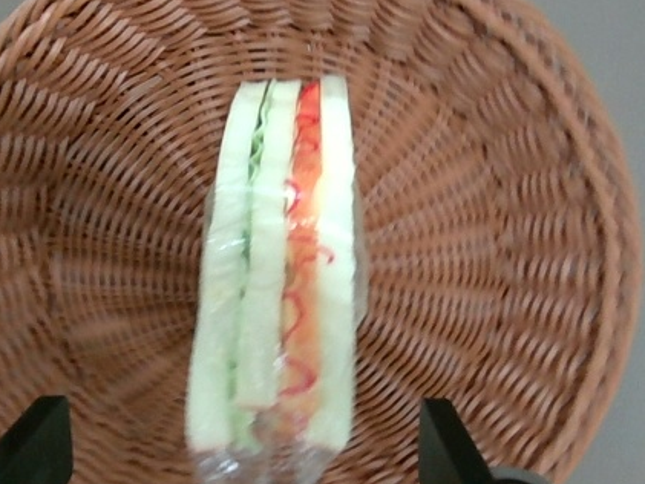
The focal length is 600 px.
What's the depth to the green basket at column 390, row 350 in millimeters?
not visible
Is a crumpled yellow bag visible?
nope
